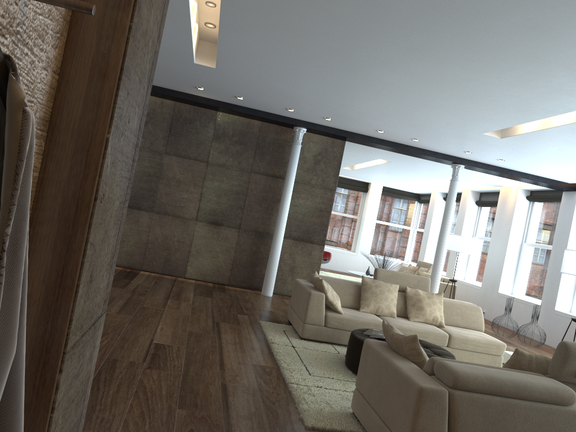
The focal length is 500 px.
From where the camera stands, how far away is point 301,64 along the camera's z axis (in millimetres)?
5335

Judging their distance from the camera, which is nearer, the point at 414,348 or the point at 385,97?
the point at 414,348

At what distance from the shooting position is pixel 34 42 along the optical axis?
77 cm

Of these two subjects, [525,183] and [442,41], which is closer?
[442,41]

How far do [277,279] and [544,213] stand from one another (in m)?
5.98

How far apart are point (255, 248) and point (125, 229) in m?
2.19

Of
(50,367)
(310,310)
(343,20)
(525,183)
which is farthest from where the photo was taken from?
(525,183)

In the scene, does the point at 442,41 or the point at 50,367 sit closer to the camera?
the point at 50,367

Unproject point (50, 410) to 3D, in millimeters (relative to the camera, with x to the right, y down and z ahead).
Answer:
(-443, 362, 930)

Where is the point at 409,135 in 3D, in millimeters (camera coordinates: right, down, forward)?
(1901, -1257, 7823)

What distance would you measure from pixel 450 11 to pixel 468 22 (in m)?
0.21

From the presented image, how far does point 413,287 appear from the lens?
21.8 ft

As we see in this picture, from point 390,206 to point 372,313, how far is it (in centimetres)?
1067

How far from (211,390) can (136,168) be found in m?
5.43

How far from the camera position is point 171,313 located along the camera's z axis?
19.1 feet

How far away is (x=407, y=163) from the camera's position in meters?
10.7

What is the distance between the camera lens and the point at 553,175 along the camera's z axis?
8658 millimetres

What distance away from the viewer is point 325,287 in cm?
575

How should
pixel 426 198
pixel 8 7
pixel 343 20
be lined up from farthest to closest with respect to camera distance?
pixel 426 198 > pixel 343 20 > pixel 8 7

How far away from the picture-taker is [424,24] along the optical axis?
3.77 m

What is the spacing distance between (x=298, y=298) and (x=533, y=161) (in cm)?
449

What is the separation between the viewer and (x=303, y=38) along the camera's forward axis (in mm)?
4566

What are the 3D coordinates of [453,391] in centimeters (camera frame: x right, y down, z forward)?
(94, 99, 282)
